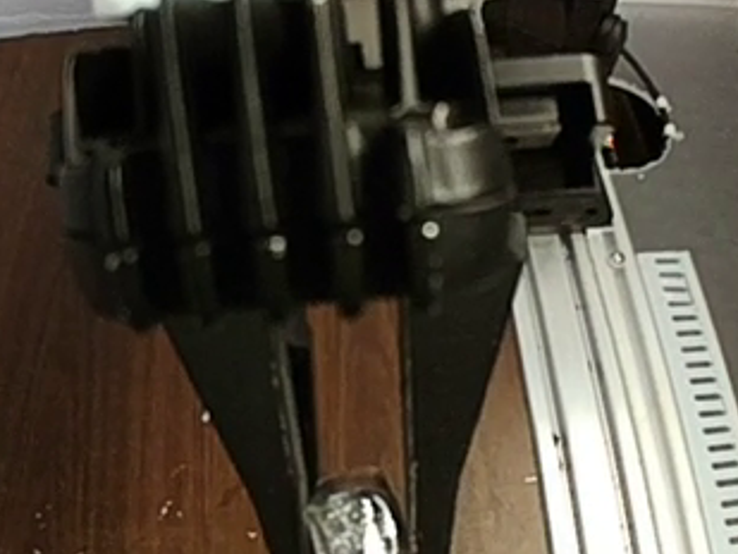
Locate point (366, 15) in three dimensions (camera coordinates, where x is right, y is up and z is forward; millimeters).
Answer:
(0, 22, 65)

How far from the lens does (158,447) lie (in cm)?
43.5

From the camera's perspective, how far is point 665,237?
518 millimetres

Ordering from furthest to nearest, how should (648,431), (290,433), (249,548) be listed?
1. (648,431)
2. (249,548)
3. (290,433)

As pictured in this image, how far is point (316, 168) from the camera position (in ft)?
0.178

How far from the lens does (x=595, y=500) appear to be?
418 mm

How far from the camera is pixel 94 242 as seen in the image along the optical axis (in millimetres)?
55

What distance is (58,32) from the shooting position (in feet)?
2.132

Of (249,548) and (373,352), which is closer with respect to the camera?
(249,548)

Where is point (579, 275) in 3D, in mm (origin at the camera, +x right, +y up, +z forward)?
(134, 0, 502)

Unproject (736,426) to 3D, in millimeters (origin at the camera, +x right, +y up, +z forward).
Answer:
(218, -89, 439)

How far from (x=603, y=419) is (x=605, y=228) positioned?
0.138m

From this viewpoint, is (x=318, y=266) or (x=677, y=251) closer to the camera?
(x=318, y=266)

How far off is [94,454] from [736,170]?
1.573 ft

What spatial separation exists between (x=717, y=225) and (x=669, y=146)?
0.076m

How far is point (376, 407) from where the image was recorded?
0.452 m

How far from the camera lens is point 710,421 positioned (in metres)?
0.441

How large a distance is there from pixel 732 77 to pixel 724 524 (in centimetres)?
38.2

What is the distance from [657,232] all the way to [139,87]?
50.8 centimetres

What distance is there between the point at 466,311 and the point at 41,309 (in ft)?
1.384

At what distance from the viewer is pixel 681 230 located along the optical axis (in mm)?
521

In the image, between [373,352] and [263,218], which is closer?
[263,218]

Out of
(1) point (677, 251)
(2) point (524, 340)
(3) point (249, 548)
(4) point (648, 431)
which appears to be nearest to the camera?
(3) point (249, 548)
